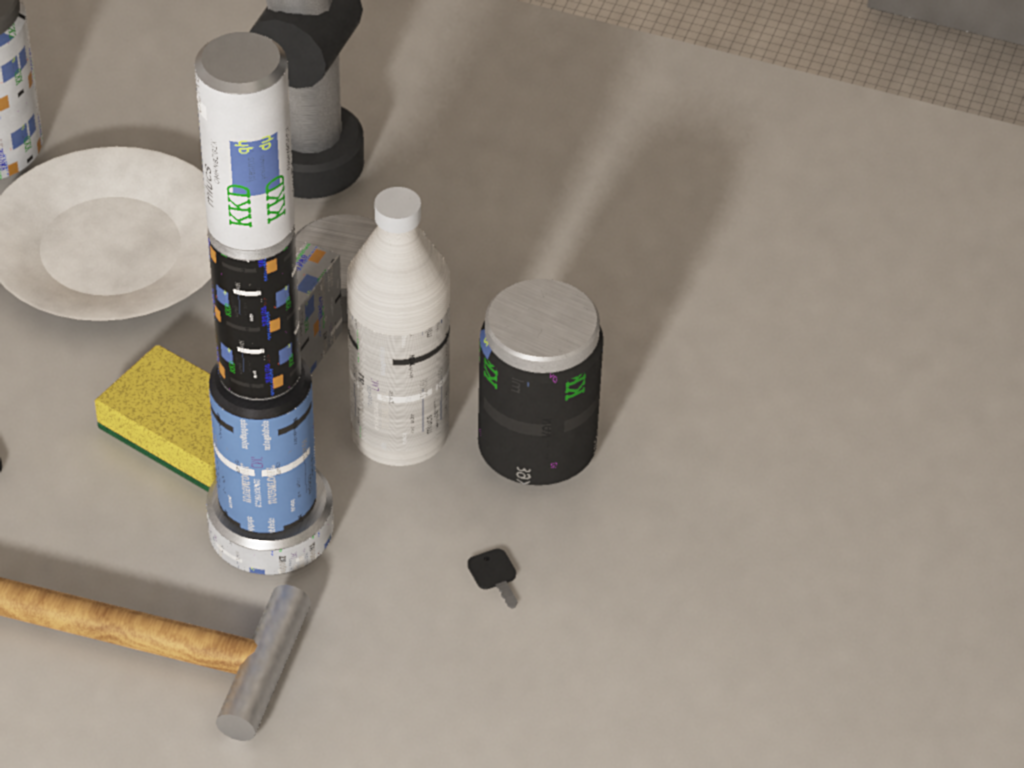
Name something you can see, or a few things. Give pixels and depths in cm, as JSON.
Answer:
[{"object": "bottle", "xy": [399, 337], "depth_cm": 190.0}]

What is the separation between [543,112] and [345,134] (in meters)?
0.170

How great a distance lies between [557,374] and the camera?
190.3 centimetres

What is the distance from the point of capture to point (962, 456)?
2.013 meters

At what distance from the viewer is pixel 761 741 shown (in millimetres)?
1843

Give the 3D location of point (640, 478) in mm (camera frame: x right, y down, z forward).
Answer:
(90, 66, 1993)

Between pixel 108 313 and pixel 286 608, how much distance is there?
0.311 metres

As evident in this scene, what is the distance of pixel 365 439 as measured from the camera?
1.988 meters

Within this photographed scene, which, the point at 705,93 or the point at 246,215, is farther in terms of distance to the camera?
the point at 705,93

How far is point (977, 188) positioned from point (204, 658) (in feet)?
2.402

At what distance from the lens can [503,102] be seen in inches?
88.77

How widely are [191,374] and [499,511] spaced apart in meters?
0.240

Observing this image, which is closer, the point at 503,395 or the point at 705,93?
the point at 503,395

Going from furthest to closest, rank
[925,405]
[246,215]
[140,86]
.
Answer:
[140,86] → [925,405] → [246,215]

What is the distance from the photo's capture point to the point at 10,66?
2108 mm

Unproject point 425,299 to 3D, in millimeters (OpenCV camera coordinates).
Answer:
(-57, -56, 1885)

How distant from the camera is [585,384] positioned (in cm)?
192.1

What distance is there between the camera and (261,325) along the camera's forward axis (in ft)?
5.799
